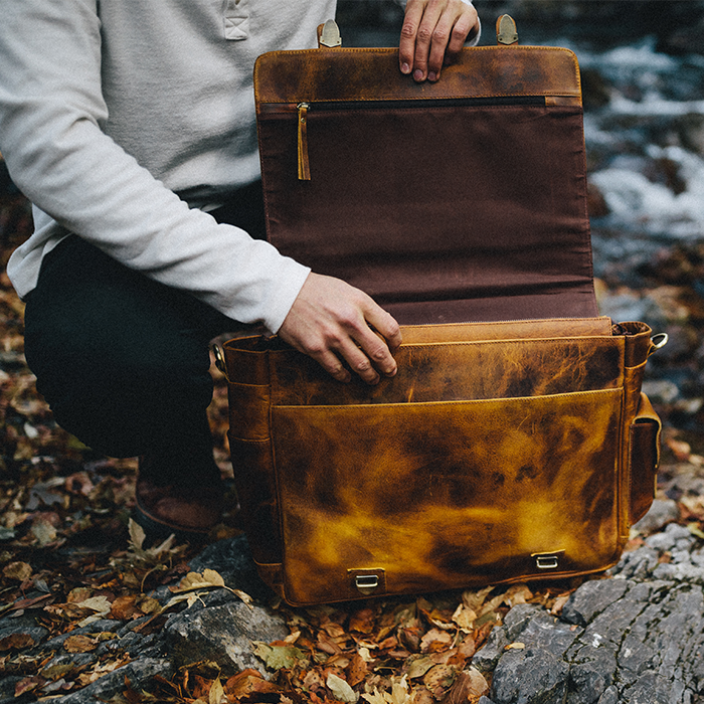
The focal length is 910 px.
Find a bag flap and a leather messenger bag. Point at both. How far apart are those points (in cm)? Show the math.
Bag flap: pixel (432, 179), depth ≈ 98.4 cm
Leather messenger bag: pixel (474, 328), depth ≈ 90.5 cm
Difference in the image plane ≈ 16.6 cm
Depth difference = 98.4 - 90.5 = 7.9 cm
Straight-line distance = √(difference in the image plane² + depth difference²) = √(16.6² + 7.9²) = 18.4 cm
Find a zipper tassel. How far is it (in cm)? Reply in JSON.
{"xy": [303, 143], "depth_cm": 95.3}
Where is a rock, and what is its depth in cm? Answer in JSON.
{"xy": [222, 636], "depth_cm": 90.1}
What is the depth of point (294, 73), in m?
0.95
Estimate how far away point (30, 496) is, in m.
1.22
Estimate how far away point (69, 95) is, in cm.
86.9
